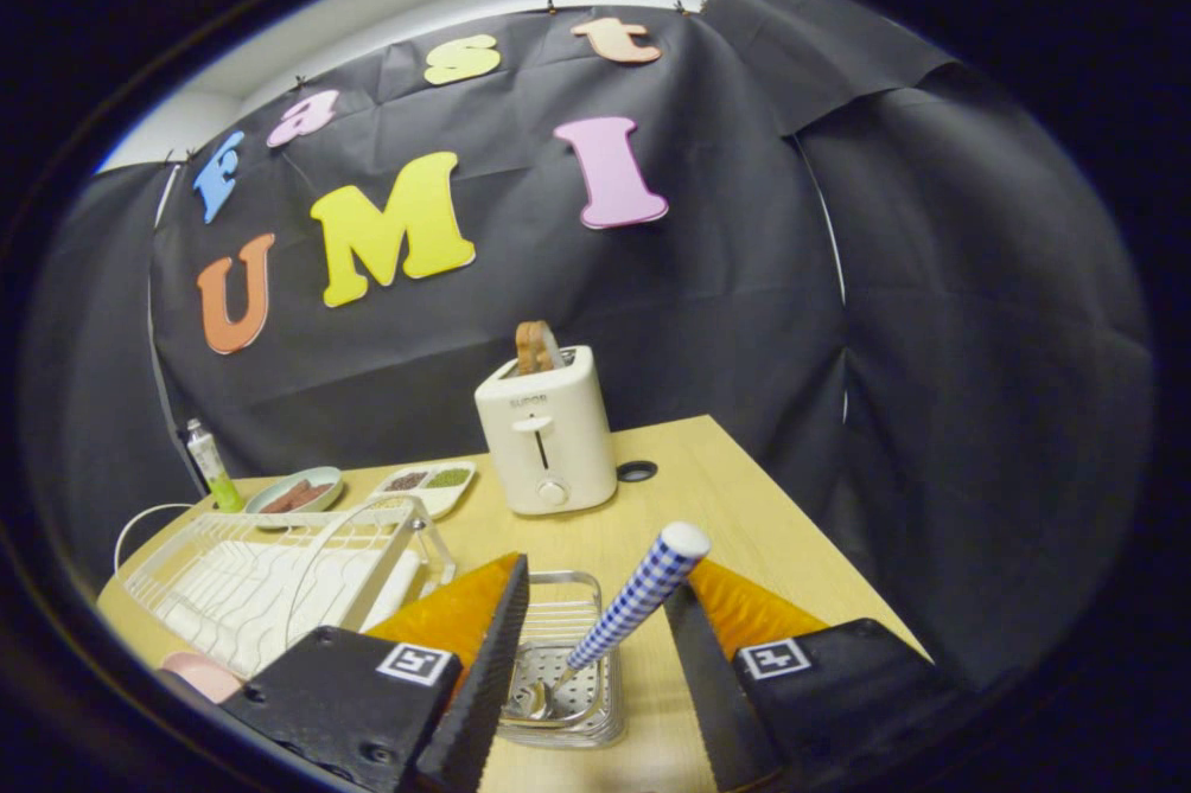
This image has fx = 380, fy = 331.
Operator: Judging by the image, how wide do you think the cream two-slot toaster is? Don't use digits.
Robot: five inches
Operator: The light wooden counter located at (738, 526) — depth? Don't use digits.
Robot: twelve inches
